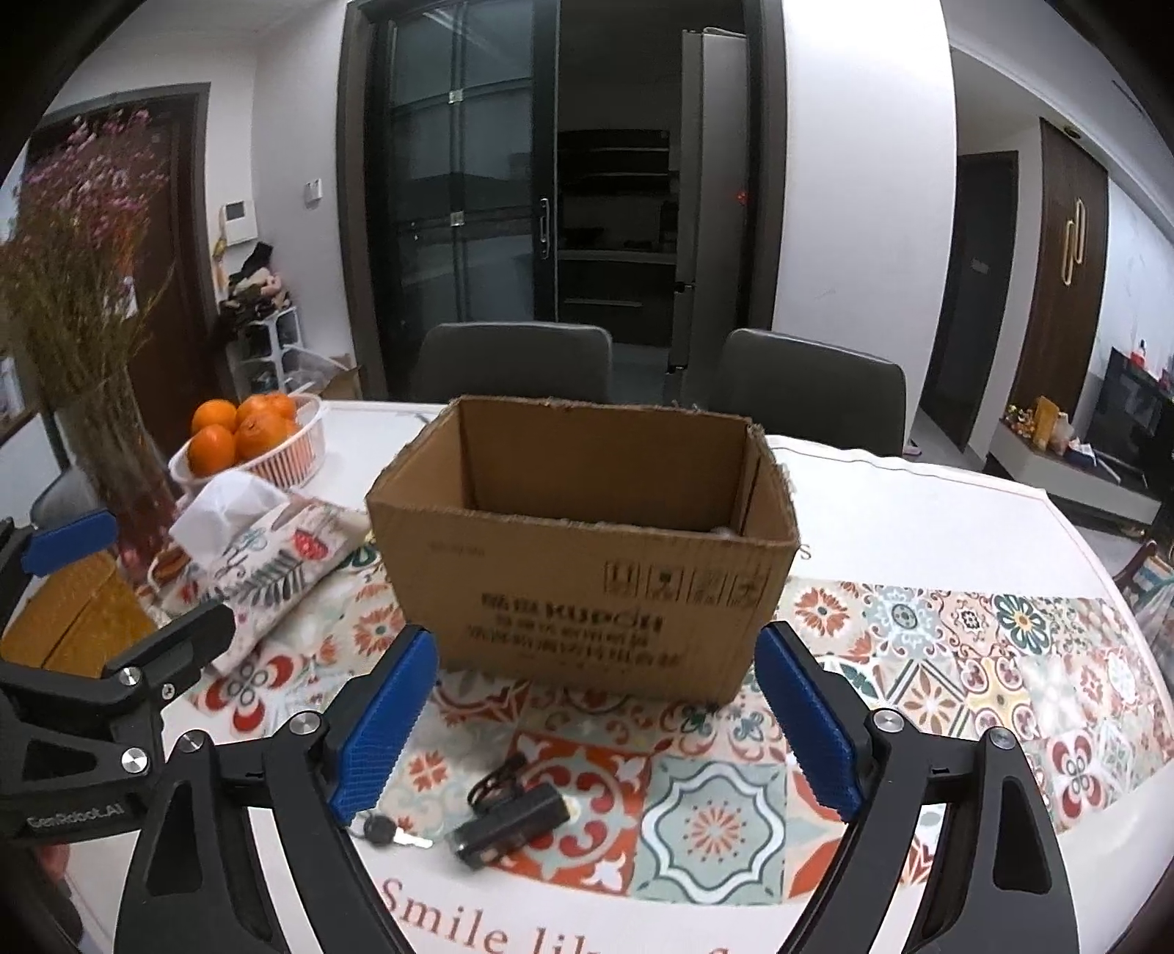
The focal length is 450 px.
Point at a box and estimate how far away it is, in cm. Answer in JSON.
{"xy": [560, 541], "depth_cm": 21.2}
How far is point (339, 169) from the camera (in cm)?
113.1
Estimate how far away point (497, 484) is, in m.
0.378
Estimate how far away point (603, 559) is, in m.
0.214
